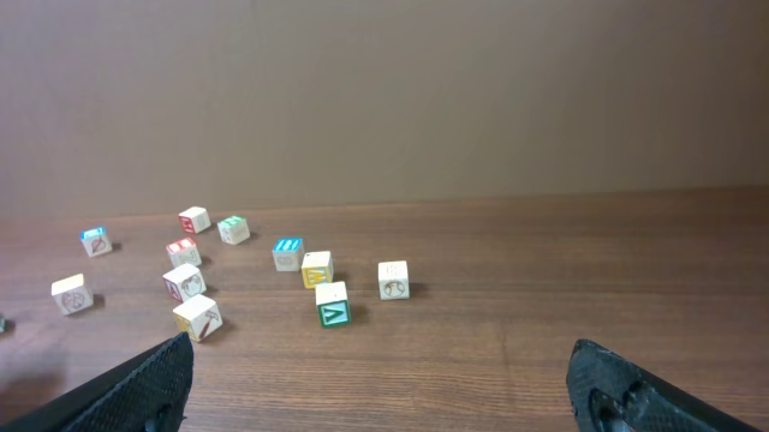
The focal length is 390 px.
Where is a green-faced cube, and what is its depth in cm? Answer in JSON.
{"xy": [233, 227], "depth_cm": 54.8}
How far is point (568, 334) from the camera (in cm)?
33.9
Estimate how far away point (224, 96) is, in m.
0.581
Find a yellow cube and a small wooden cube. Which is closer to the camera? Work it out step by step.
Yellow cube: at (316, 264), depth ≈ 42.9 cm
Small wooden cube: at (196, 313), depth ≈ 36.8 cm
Compare the depths: 36.8 < 42.9
Answer: small wooden cube
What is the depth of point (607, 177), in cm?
58.3
